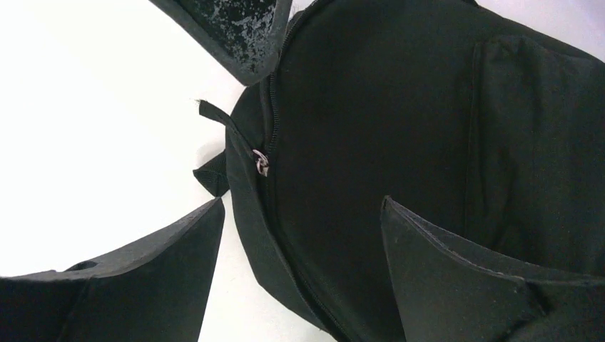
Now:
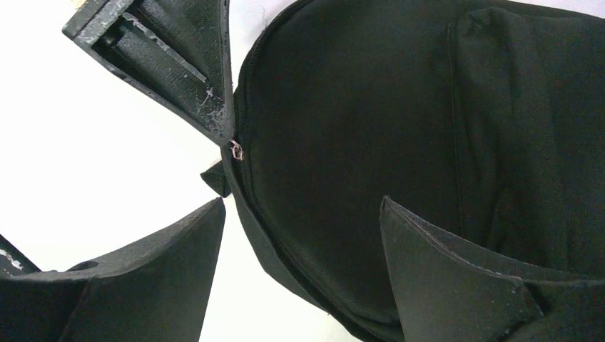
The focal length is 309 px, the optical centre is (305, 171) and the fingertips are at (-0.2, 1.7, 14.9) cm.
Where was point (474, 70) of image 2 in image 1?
[498, 100]
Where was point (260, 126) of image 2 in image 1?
[286, 137]
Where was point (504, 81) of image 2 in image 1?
[527, 118]
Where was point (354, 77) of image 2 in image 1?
[380, 86]
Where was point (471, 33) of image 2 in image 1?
[498, 59]
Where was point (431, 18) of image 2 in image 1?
[461, 34]
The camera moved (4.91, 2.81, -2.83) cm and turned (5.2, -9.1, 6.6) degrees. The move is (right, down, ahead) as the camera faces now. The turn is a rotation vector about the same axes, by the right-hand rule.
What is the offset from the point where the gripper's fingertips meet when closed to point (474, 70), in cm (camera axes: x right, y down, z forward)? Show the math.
Match in image 1: (498, 100)
Lens distortion: small
With the camera's turn undone = (498, 100) rotated by (-5.2, 9.1, -6.6) degrees = (560, 96)
Disparity in x = 560 − 474 = 86 px
Pixels from centre = 560 − 305 = 255 px
Depth = (focal length × move right − pixels from centre × move ahead) ÷ disparity = (309 × 4.91 − 255 × (-2.83)) ÷ 86 = (1517.19 − (-721.65)) ÷ 86 = 2238.84 ÷ 86 = 26.0 cm
Right of the camera ≈ 14.4 cm
Down from the camera ≈ -8.6 cm
Offset = (right, down, depth) − fingertips = (14.4, -8.6, 26.0) − (-0.2, 1.7, 14.9) = (14.6, -10.3, 11.1) cm
Is that point where the fingertips would close? no
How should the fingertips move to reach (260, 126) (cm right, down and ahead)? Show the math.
Match in image 1: (286, 137)
Lens distortion: small
With the camera's turn undone = (286, 137) rotated by (-5.2, 9.1, -6.6) degrees = (333, 165)
Disparity in x = 333 − 260 = 73 px
Pixels from centre = 333 − 305 = 28 px
Depth = (focal length × move right − pixels from centre × move ahead) ÷ disparity = (309 × 4.91 − 28 × (-2.83)) ÷ 73 = (1517.19 − (-79.24)) ÷ 73 = 1596.43 ÷ 73 = 21.9 cm
Right of the camera = (x − centre x) × depth ÷ focal length = (260 − 305) × 21.9 ÷ 309 = -3.2 cm
Down from the camera = (y − centre y) × depth ÷ focal length = (126 − 171) × 21.9 ÷ 309 = -3.2 cm
Offset = (right, down, depth) − fingertips = (-3.2, -3.2, 21.9) − (-0.2, 1.7, 14.9) = (-3.0, -4.9, 7.0) cm
Is that point where the fingertips would close? no
